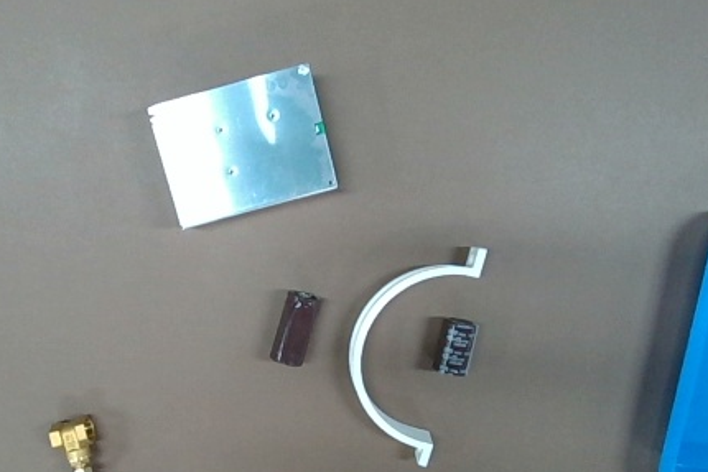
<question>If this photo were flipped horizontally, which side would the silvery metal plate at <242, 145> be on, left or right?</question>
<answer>right</answer>
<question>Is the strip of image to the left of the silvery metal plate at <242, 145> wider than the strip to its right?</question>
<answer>no</answer>
